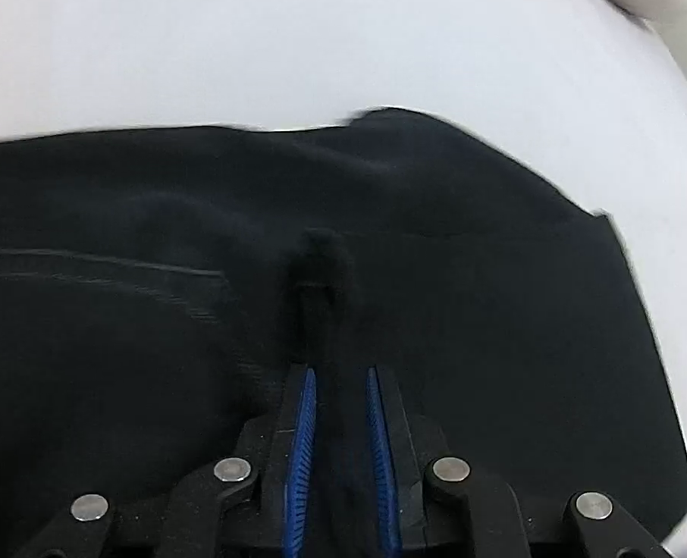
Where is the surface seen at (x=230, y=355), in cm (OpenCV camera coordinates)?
(-4.0, 2.7, 16.2)

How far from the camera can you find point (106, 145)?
174 mm

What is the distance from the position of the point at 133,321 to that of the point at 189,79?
0.477 ft

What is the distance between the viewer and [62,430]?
0.128 m

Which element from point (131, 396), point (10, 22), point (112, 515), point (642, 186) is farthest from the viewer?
point (642, 186)

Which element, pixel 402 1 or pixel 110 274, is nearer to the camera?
pixel 110 274

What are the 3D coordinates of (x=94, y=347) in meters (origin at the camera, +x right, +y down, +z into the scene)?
(-0.083, 0.024, 0.139)

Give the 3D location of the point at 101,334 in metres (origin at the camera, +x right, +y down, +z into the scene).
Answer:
(-0.081, 0.019, 0.142)

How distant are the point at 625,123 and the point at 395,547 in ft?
2.222

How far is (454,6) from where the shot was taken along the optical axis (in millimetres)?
410

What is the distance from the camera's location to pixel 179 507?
6.5 cm

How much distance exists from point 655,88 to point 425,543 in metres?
1.059

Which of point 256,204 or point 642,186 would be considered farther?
point 642,186

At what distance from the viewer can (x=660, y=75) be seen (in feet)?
2.853

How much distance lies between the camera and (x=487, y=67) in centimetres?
38.8

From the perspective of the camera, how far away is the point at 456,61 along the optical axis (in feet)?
1.195

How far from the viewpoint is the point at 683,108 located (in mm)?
864

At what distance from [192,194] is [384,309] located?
0.101 m

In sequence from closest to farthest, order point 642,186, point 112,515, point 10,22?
point 112,515 < point 10,22 < point 642,186

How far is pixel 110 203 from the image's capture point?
16.5 centimetres

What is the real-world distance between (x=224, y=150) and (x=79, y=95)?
85mm

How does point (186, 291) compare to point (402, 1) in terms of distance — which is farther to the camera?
point (402, 1)

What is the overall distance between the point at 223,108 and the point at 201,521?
216mm
